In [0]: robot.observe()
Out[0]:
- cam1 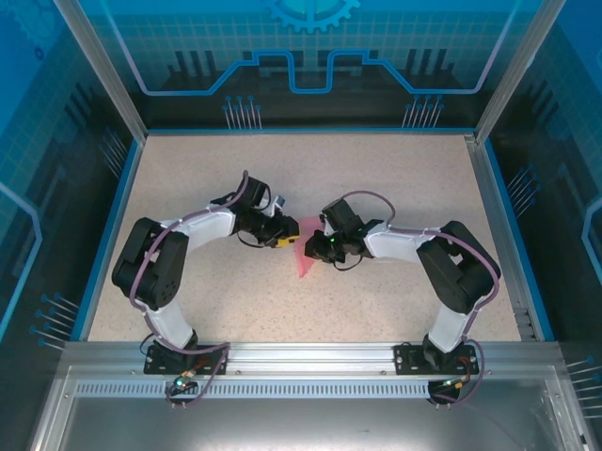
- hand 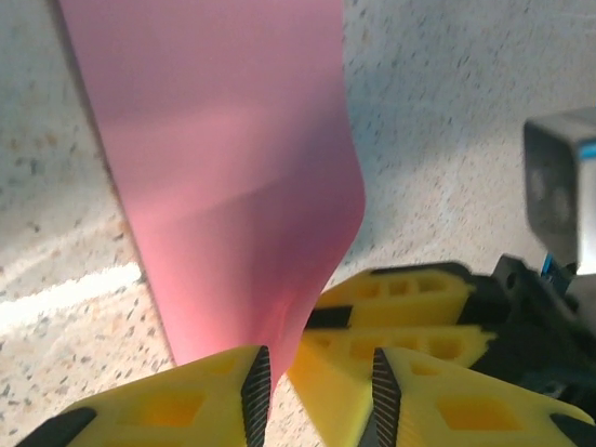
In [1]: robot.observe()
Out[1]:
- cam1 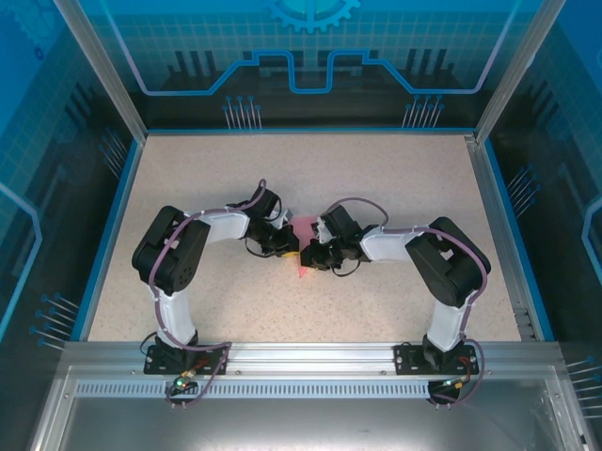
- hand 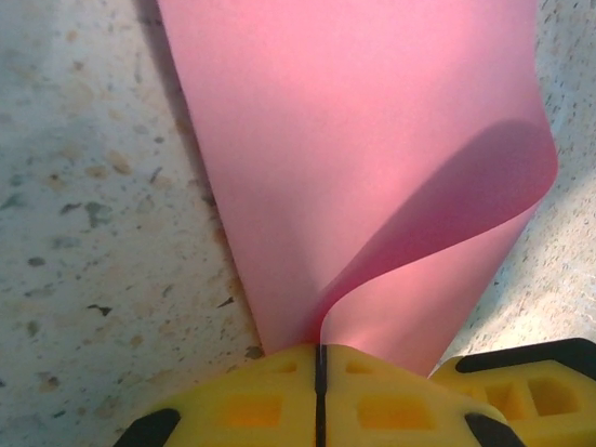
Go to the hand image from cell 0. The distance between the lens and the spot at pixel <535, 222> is 14 centimeters.
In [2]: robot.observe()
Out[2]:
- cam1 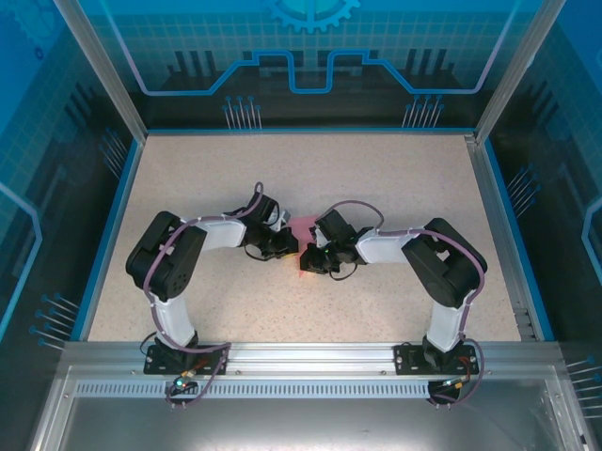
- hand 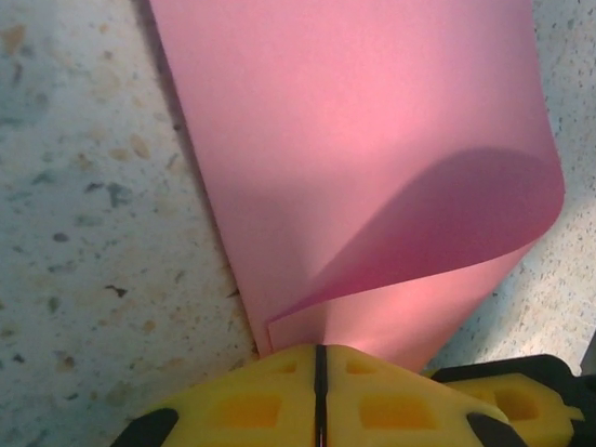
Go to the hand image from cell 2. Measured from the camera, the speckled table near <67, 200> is 6 centimeters away.
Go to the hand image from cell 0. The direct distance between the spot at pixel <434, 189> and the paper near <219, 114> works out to 16 centimeters.
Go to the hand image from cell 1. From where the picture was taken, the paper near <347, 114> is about 8 centimeters away.
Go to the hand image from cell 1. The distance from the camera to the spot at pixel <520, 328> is 20 centimeters.
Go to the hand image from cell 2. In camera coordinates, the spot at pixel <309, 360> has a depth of 8 centimeters.
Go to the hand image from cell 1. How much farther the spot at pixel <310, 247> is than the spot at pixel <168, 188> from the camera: 2 centimeters.
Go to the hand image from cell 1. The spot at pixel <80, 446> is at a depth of 7 centimeters.
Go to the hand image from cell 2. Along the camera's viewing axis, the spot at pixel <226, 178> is 7 centimeters out.
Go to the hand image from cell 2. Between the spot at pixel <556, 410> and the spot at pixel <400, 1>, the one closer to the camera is the spot at pixel <400, 1>.
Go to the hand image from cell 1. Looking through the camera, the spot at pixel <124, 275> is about 6 centimeters away.
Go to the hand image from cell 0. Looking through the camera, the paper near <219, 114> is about 13 centimeters away.
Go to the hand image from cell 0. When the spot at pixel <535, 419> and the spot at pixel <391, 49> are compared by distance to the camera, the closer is the spot at pixel <535, 419>.
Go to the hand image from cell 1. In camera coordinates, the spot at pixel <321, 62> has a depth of 7 centimeters.
